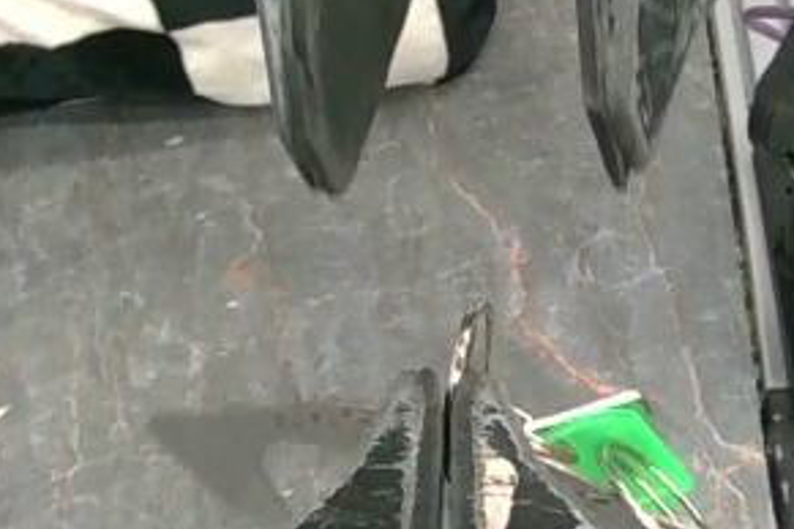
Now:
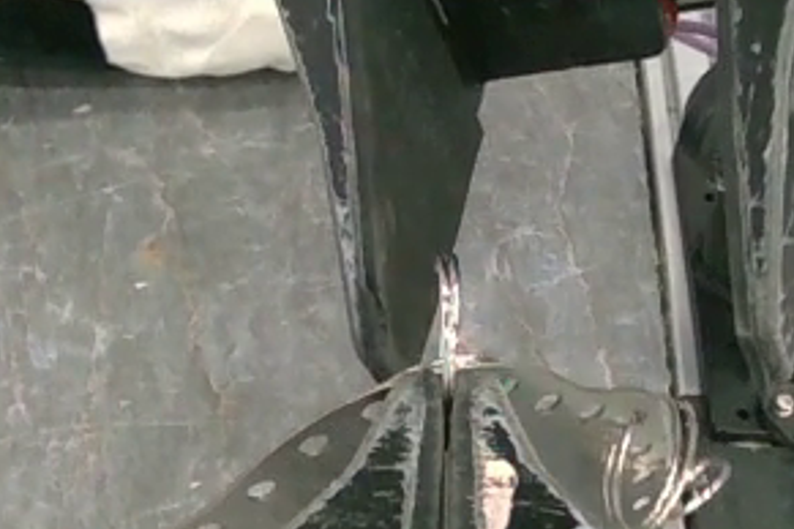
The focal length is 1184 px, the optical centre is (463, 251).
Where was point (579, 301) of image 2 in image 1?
[662, 300]
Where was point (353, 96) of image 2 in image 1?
moved
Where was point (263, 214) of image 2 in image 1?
[348, 230]
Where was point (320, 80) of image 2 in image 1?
moved
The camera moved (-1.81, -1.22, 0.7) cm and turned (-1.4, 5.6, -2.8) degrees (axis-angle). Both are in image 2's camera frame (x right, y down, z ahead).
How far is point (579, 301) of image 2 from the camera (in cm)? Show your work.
Same point in image 1: (662, 300)
Lens distortion: small
Corrected for the turn = (662, 300) rotated by (1.4, -5.6, 2.8) degrees = (543, 277)
Parallax in x = 543 - 579 = -36 px
Pixels from centre = 543 - 463 = 80 px
Depth = (focal length * move right - pixels from centre * move ahead) / parallax = (1184 * (-1.81) - 80 * 0.7) / (-36) = (-2143.04 - 56) / (-36) = -2199.04 / (-36) = 61.1 cm
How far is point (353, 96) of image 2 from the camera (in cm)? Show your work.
Same point in image 1: it moved, so can't triangulate
Depth by eye ~ 18.8 cm
